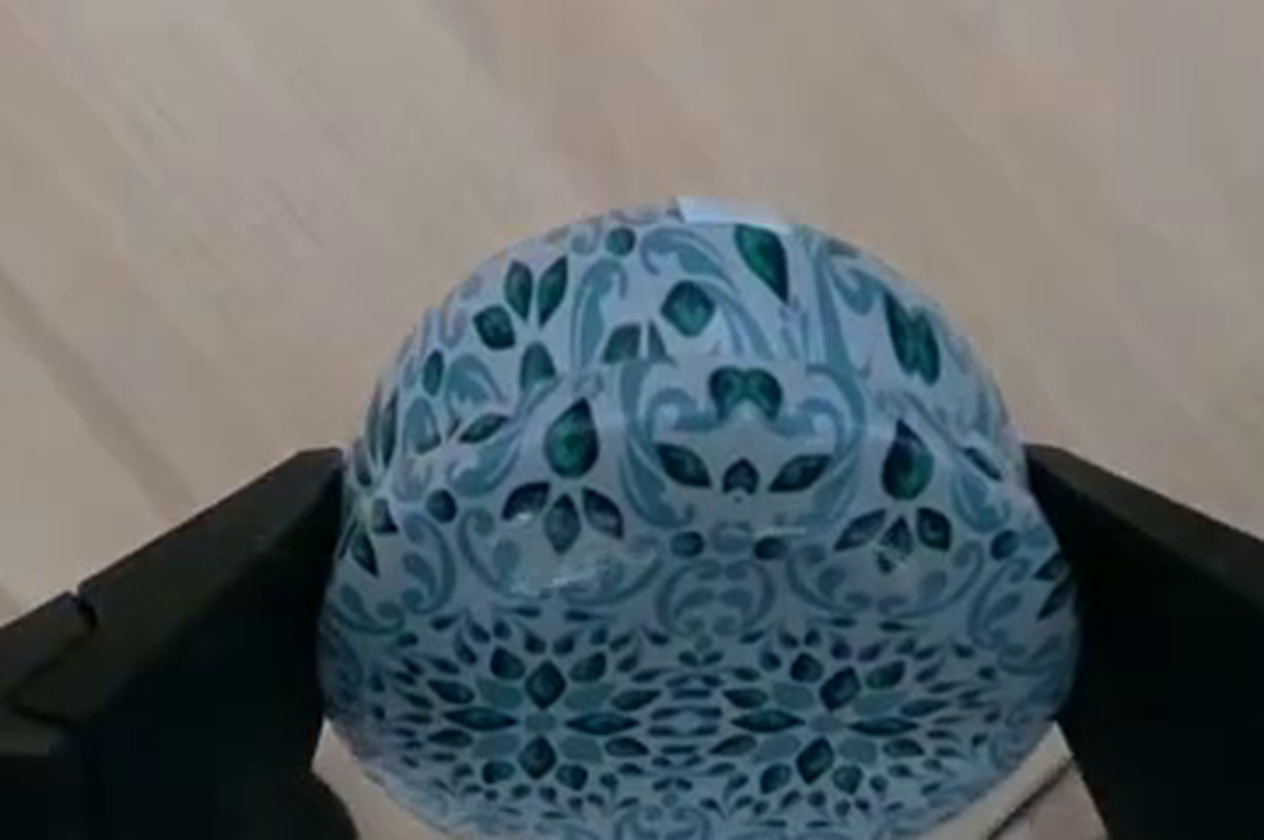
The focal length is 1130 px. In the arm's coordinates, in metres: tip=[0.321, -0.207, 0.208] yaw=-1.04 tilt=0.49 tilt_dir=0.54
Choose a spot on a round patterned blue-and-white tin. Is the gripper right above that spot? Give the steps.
Round patterned blue-and-white tin: at (698, 621)
Spot straight below the gripper: (669, 490)
Error right in the image ≈ -0.001 m
Error up in the image ≈ -0.009 m
Image right, in the arm's axes = (cos(yaw), sin(yaw)) = (cos(-1.04), sin(-1.04)) = (0.506, -0.862)
Image up, in the arm's axes = (-sin(yaw), cos(yaw)) = (0.862, 0.506)
Move = error right × image right + error up × image up = -0.001 × (0.506, -0.862) + (-0.009) × (0.862, 0.506) = (-0.008, -0.004) m
Target = tip + move = (0.321, -0.207) + (-0.008, -0.004) = (0.313, -0.211) m
Length of the move = √((-0.008)² + (-0.004)²) = 0.009 m
Lined up (within 0.02 m)? 0.009 < 0.02, so yes
